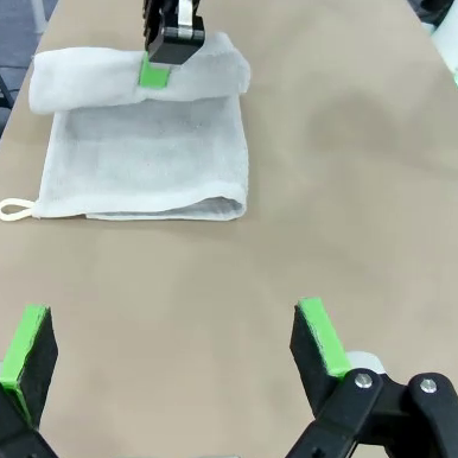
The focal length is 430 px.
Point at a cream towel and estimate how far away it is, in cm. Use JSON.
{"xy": [145, 147], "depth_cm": 42.8}
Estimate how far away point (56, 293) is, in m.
0.340
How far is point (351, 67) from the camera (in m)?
0.523
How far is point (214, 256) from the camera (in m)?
0.364
